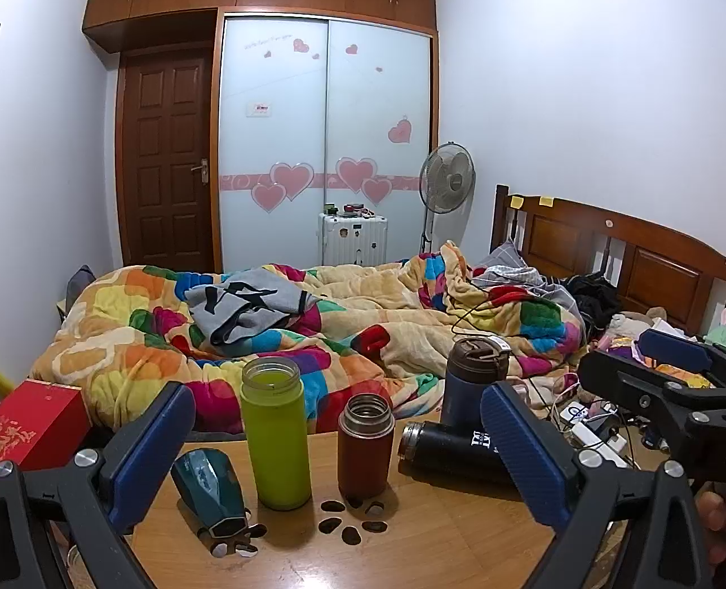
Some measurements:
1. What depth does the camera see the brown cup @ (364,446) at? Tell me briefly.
It's about 0.33 m away.
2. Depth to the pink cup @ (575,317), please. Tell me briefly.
I can't tell, because I don't see any pink cup.
